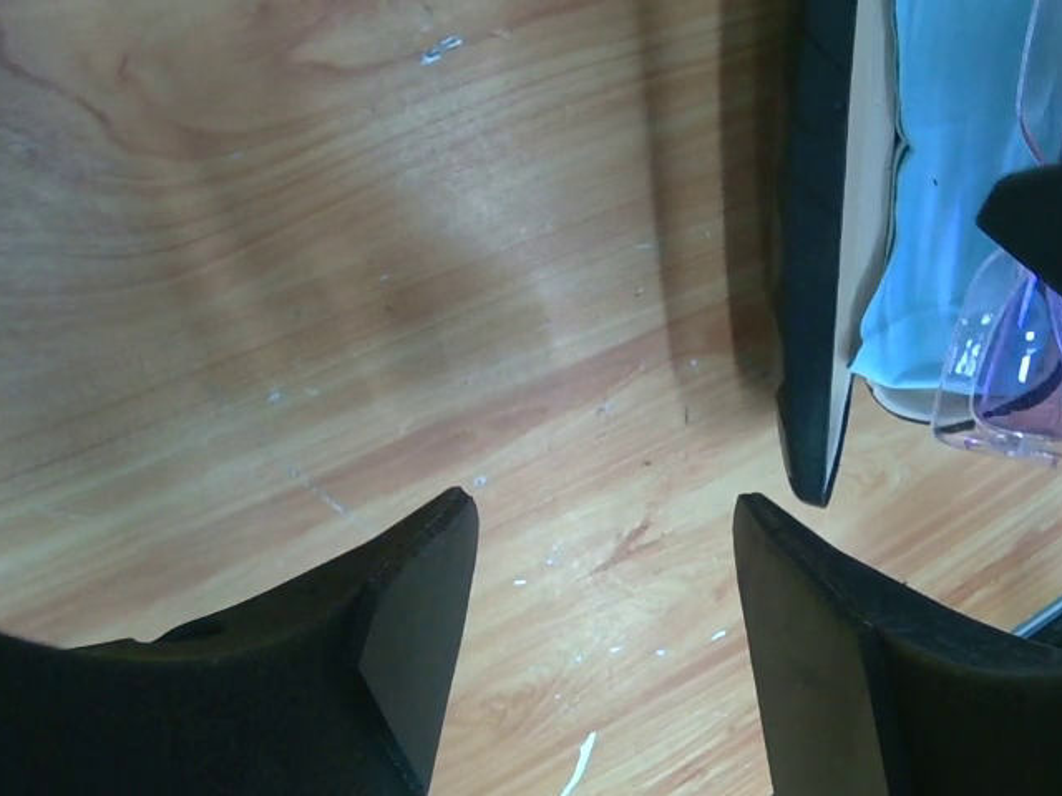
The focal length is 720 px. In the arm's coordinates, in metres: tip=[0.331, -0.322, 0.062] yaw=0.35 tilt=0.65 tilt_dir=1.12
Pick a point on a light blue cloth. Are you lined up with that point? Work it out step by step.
Light blue cloth: pixel (961, 37)
Going straight down, the gripper lands at: (518, 409)
Gap right in the image ≈ 0.119 m
Gap up in the image ≈ 0.089 m
Image right, in the arm's axes = (cos(yaw), sin(yaw)) = (cos(0.35), sin(0.35)) = (0.939, 0.343)
Image up, in the arm's axes = (-sin(yaw), cos(yaw)) = (-0.343, 0.939)
Move = gap right * image right + gap up * image up = 0.119 * (0.939, 0.343) + 0.089 * (-0.343, 0.939) = (0.081, 0.124) m
Goal = tip + move = (0.331, -0.322) + (0.081, 0.124) = (0.412, -0.198) m
Distance to move = sqrt(0.081^2 + 0.124^2) = 0.148 m
Lined up (within 0.02 m)? 0.148 >= 0.02, so no
